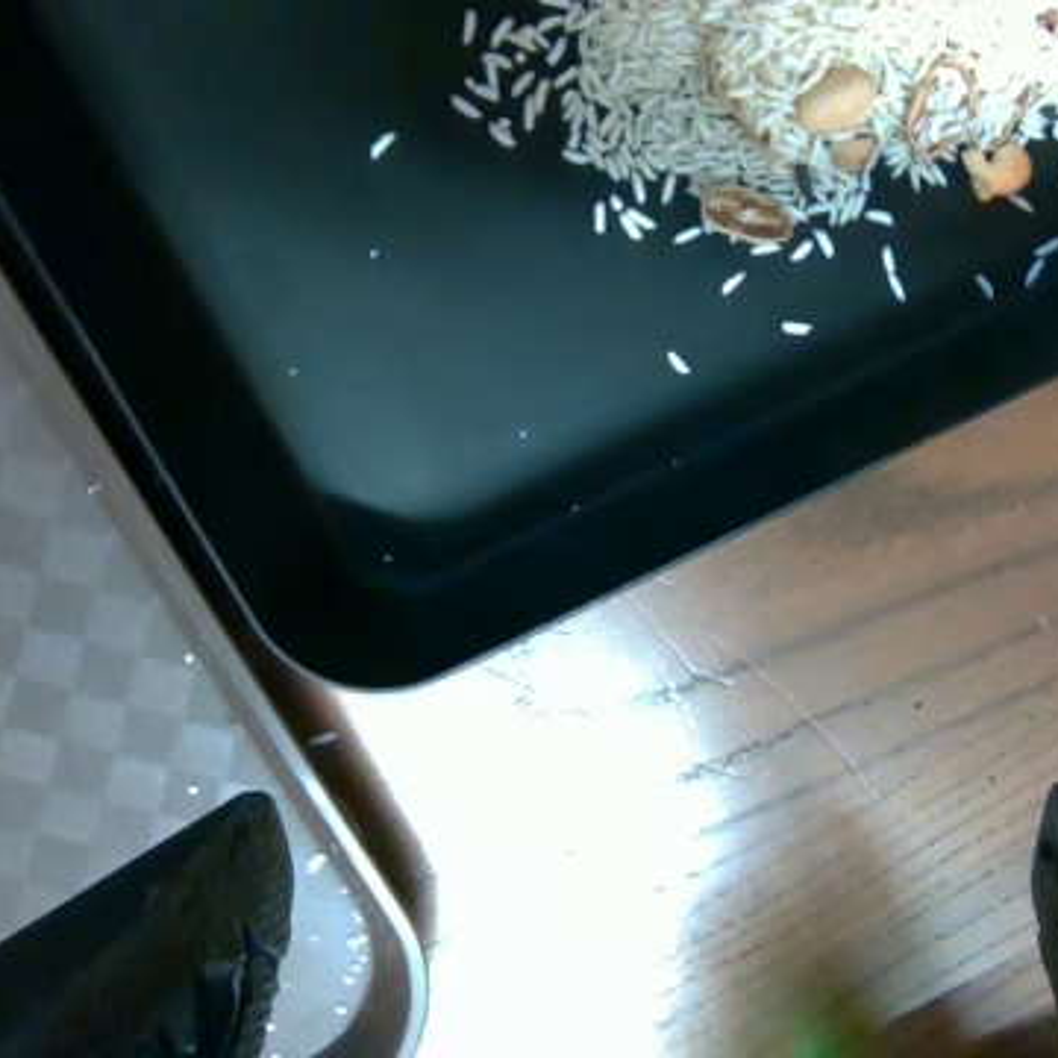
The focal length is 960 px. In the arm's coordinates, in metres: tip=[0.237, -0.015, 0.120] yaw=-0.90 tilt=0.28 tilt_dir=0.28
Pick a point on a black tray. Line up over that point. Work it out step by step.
Black tray: pixel (412, 430)
Going straight down, the gripper lands at: (592, 621)
Offset right in the image ≈ -0.039 m
Offset up in the image ≈ 0.035 m
Image right, in the arm's axes = (cos(yaw), sin(yaw)) = (cos(-0.90), sin(-0.90)) = (0.622, -0.783)
Image up, in the arm's axes = (-sin(yaw), cos(yaw)) = (0.783, 0.622)
Move = offset right · image right + offset up · image up = -0.039 · (0.622, -0.783) + 0.035 · (0.783, 0.622) = (0.003, 0.052) m
New position = tip + move = (0.237, -0.015) + (0.003, 0.052) = (0.240, 0.037) m
Length of the move = √(0.003² + 0.052²) = 0.052 m
Lined up before moving (within 0.02 m)? 0.052 ≥ 0.02, so no
